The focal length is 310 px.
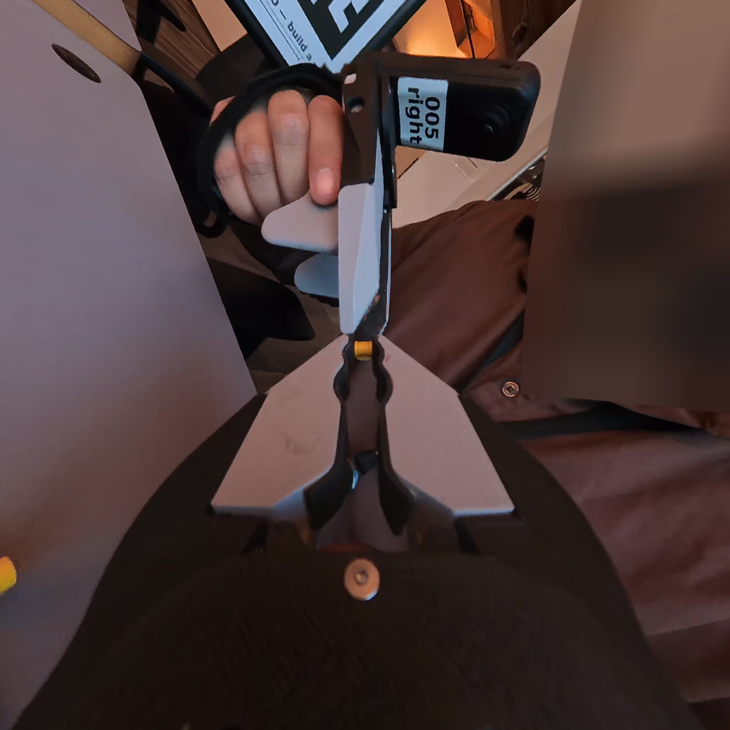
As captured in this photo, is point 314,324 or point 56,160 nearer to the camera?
point 56,160

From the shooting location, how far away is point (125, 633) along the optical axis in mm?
47

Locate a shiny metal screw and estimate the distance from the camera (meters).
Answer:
[361,579], 0.053 meters

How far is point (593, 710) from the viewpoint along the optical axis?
3.8cm

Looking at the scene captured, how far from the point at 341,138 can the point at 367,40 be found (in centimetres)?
64.5

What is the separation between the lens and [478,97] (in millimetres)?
170

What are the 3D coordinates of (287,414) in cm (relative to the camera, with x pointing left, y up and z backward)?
(2.2, -1.4, -8.8)

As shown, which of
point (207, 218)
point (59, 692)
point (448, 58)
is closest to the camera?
point (59, 692)

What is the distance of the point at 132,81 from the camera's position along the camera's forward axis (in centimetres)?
35.9

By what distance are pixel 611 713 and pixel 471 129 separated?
0.240 meters

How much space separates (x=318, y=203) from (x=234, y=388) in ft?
0.434

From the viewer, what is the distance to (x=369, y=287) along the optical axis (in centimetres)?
13.6

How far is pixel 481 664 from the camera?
0.136 ft

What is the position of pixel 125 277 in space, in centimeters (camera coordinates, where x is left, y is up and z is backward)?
(15.4, 5.6, -19.7)

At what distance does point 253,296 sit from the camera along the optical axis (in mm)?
375

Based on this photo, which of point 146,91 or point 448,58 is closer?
point 448,58

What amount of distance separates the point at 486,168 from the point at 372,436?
10.282 ft

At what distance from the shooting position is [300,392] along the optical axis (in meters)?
0.096
